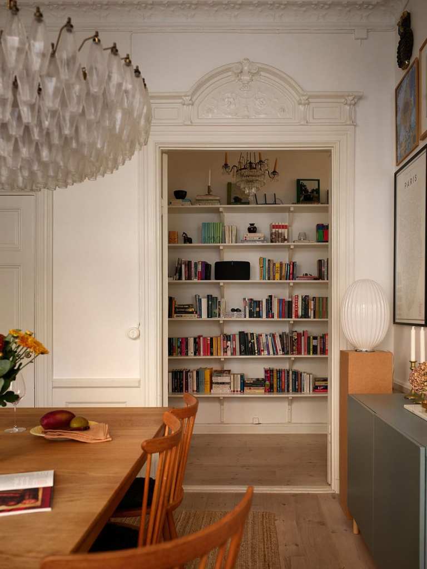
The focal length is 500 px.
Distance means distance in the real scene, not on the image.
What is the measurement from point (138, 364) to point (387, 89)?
2491 mm

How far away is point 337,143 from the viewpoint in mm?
3373

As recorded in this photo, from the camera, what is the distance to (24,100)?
1.51 metres

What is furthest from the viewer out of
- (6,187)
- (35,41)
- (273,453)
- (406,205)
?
(273,453)

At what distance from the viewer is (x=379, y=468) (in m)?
2.22

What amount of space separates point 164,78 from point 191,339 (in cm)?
257

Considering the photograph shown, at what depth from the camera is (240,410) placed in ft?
16.9

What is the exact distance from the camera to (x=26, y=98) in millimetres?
1504

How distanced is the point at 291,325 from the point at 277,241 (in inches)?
34.5

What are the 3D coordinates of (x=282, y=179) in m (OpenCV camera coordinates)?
(0.72, -1.11, 5.28)

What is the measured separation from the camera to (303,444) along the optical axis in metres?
4.66

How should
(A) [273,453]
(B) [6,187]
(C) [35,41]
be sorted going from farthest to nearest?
(A) [273,453] → (B) [6,187] → (C) [35,41]

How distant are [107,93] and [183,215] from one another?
3.58 m

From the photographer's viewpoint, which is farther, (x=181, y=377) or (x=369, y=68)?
(x=181, y=377)

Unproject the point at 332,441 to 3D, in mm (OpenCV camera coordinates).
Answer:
(804, 1059, 3375)

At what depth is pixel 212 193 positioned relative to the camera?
526 centimetres

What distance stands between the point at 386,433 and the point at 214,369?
317 cm

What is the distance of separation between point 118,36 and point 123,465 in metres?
2.87

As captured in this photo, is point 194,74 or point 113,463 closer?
point 113,463

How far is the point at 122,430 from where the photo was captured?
213 centimetres

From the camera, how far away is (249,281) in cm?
498

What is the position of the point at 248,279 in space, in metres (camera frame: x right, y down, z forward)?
(0.35, -0.05, 5.05)

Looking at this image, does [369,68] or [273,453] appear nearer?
[369,68]
